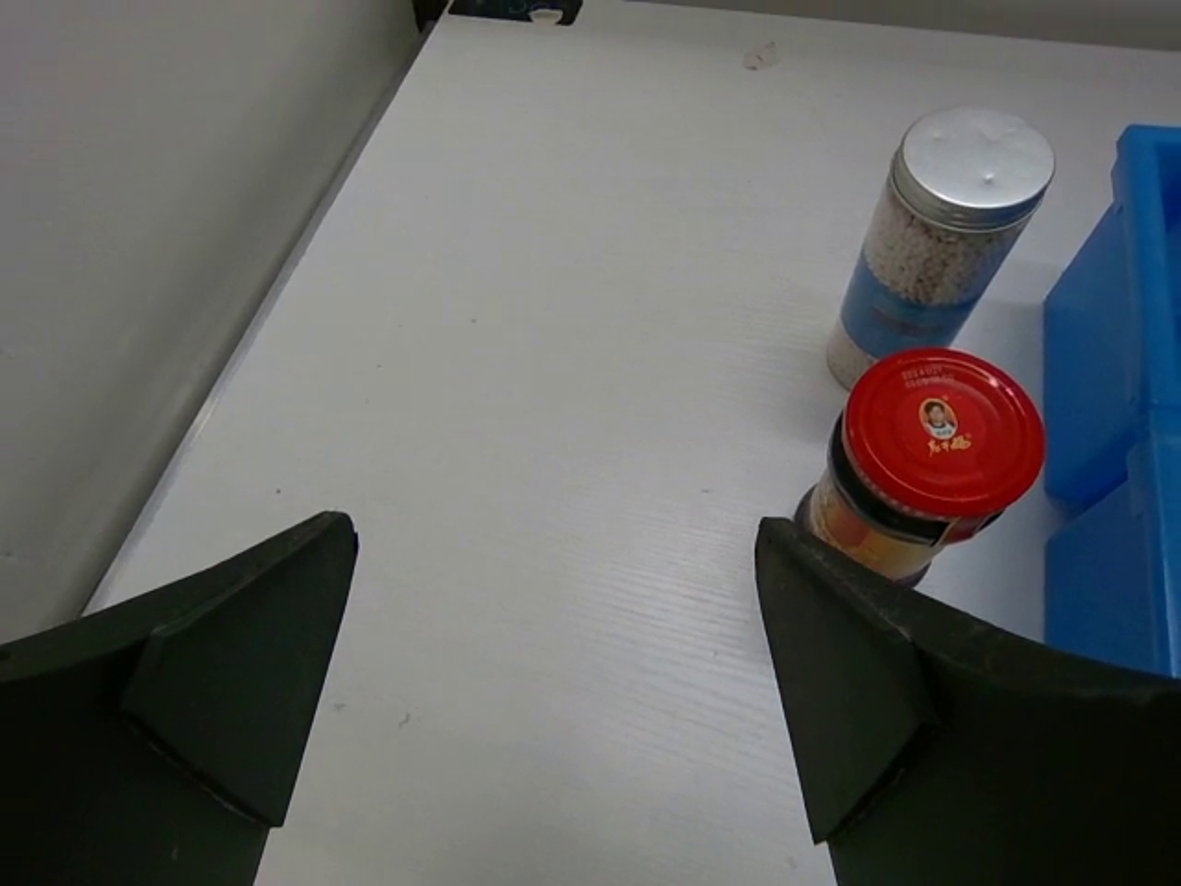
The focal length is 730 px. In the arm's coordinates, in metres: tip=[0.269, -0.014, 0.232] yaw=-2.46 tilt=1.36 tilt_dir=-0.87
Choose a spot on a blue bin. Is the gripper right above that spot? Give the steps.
Blue bin: pixel (1113, 309)
Going straight down, the gripper lands at: (598, 697)
Offset right in the image ≈ 0.238 m
Offset up in the image ≈ 0.153 m
Image right, in the arm's axes = (cos(yaw), sin(yaw)) = (cos(-2.46), sin(-2.46)) = (-0.777, -0.630)
Image up, in the arm's axes = (-sin(yaw), cos(yaw)) = (0.630, -0.777)
Move = offset right * image right + offset up * image up = 0.238 * (-0.777, -0.630) + 0.153 * (0.630, -0.777) = (-0.089, -0.269) m
New position = tip + move = (0.269, -0.014) + (-0.089, -0.269) = (0.180, -0.283) m
Distance to move = sqrt((-0.089)^2 + (-0.269)^2) = 0.283 m
Lined up (within 0.02 m)? 0.283 >= 0.02, so no
